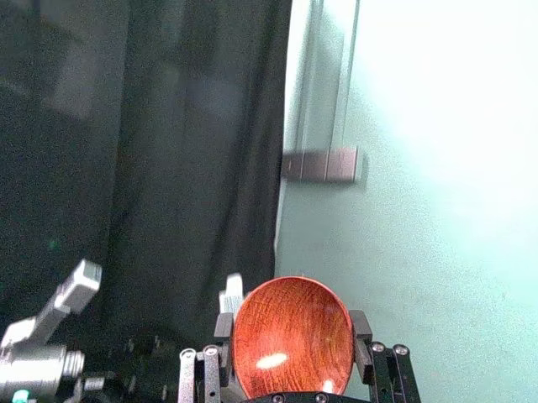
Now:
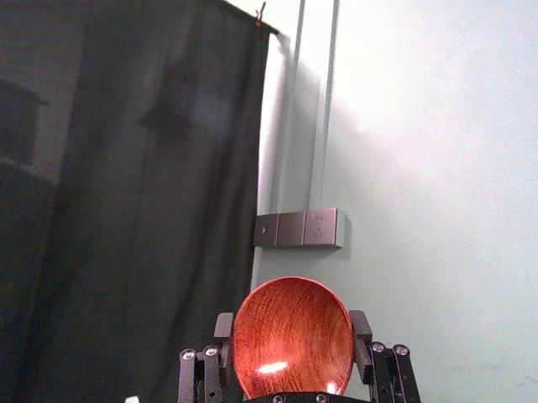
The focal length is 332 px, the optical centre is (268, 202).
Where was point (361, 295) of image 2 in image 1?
[373, 221]
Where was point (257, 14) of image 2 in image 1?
out of view
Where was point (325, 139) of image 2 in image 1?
[349, 83]
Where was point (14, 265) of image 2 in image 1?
[91, 193]
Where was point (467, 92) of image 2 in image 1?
[485, 43]
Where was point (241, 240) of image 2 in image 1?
[269, 174]
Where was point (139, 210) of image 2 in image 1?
[184, 147]
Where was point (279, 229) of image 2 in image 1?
[304, 164]
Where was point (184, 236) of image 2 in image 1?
[221, 170]
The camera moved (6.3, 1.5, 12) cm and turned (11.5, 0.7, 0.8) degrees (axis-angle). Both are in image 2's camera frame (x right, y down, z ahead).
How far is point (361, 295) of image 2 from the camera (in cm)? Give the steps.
In image 1: (373, 221)
Lens distortion: small
With the camera's turn undone = (373, 221) rotated by (-11.5, -0.7, -0.8) degrees = (373, 288)
Disparity in x = 373 - 361 = 12 px
Pixels from centre = 373 - 268 = 105 px
Depth = (focal length · move right - pixels from centre · move ahead) / disparity = (332 · 6.3 - 105 · 12) / 12 = (2091.6 - 1260) / 12 = 831.6 / 12 = 69.3 cm
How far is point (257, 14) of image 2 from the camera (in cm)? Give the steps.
In image 1: out of view, so can't triangulate
Estimated depth ≈ 106.1 cm
